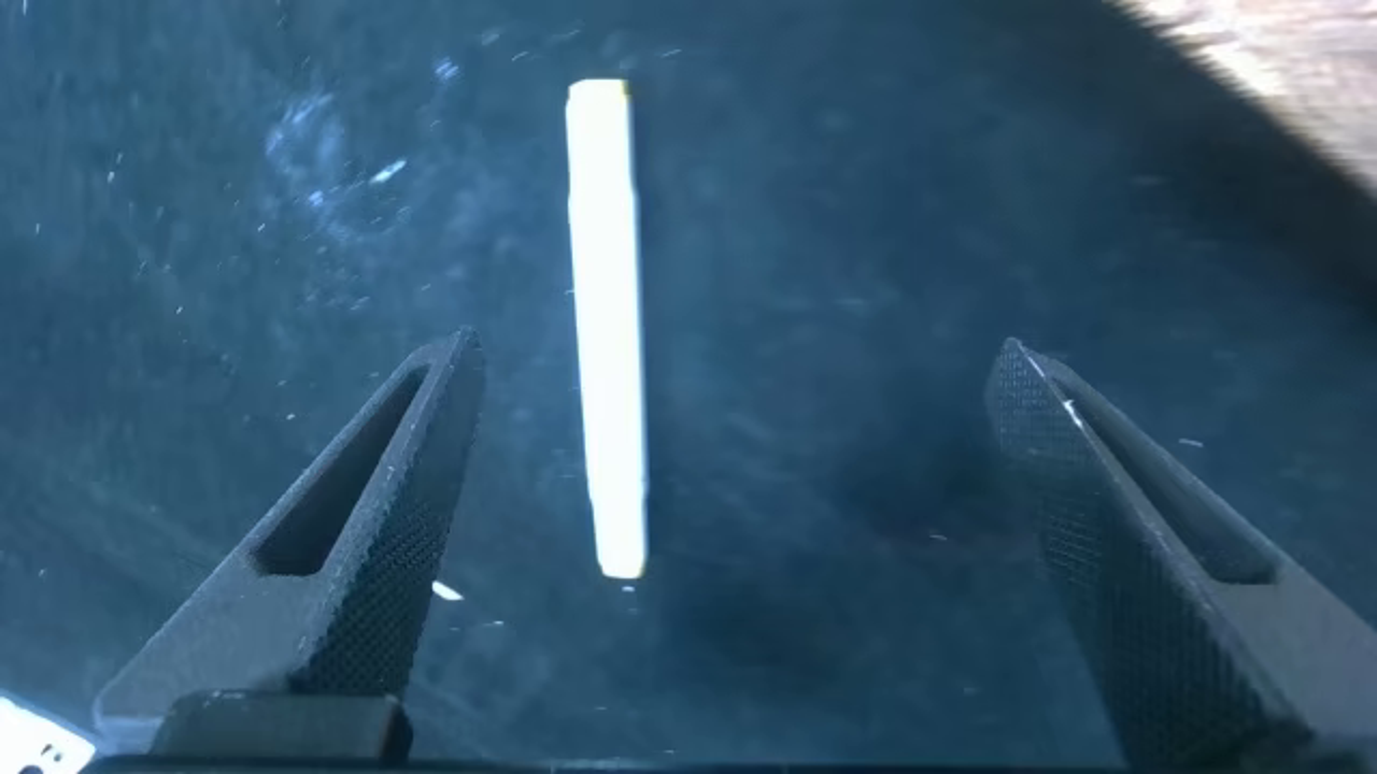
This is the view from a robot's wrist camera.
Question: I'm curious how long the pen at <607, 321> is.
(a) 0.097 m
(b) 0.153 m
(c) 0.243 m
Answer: b

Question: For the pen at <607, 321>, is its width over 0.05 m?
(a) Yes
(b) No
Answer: b

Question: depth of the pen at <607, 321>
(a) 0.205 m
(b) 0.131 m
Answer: a

